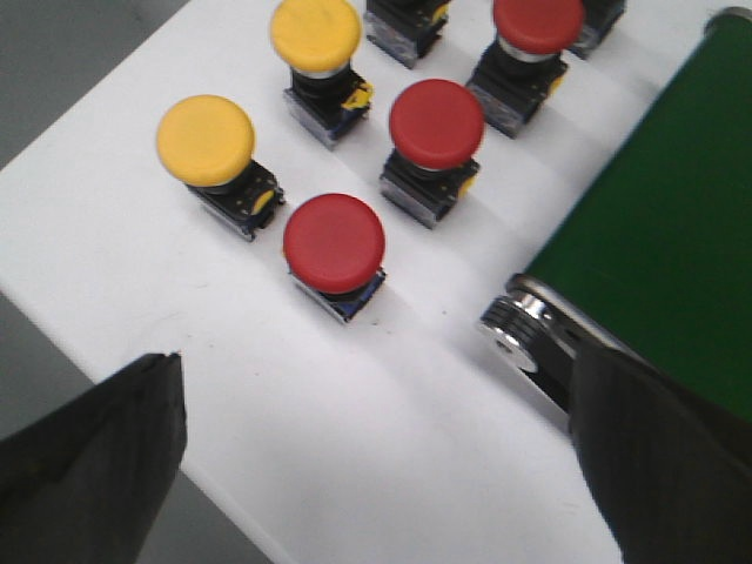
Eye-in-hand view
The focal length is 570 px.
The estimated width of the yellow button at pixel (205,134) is 4 cm.
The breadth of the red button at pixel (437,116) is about 4 cm.
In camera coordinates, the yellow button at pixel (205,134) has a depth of 22 cm.
